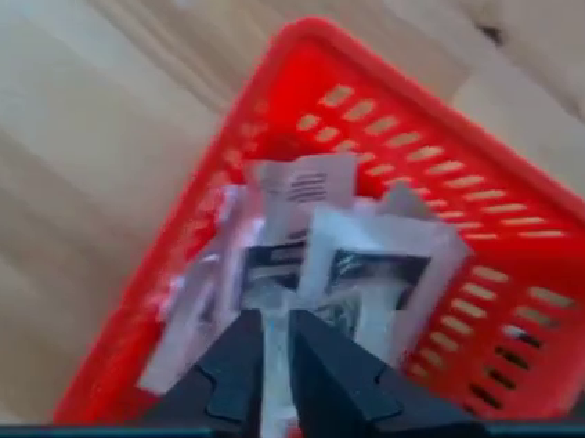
> Check the distance from my fingertips to the red basket at 556,282.
about 3.5 inches
